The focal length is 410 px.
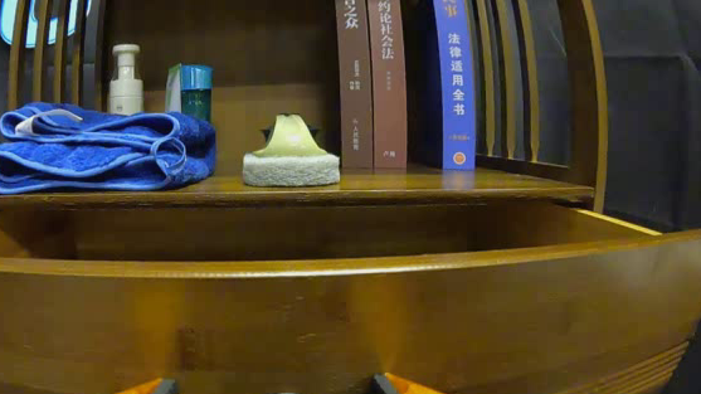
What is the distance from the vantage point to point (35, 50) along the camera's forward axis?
0.322m

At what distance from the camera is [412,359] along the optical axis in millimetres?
146

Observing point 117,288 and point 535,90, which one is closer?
point 117,288

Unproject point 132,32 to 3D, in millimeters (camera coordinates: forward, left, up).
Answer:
(521, 318, 299)

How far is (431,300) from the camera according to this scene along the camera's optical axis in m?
0.143

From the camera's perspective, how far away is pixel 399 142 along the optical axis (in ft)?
1.514

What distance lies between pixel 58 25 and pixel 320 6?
0.377m

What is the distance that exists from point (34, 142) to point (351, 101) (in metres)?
0.323

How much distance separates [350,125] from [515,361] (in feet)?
1.147

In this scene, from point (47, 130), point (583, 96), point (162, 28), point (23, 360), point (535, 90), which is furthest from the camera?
point (162, 28)

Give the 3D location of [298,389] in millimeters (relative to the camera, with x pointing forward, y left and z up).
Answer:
(139, 17, -83)

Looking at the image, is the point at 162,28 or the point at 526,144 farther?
the point at 162,28

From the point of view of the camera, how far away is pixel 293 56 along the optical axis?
576mm

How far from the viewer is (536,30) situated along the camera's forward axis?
2.913 ft

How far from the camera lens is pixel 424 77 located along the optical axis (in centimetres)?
50.2

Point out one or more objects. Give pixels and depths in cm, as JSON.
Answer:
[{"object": "countertop", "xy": [417, 186], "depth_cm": 29.7}, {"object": "sponge", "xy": [291, 156], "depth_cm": 29.1}, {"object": "blue towel", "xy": [95, 149], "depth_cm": 25.4}]

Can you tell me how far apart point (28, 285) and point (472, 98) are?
0.451m

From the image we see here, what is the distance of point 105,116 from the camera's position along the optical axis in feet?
1.048
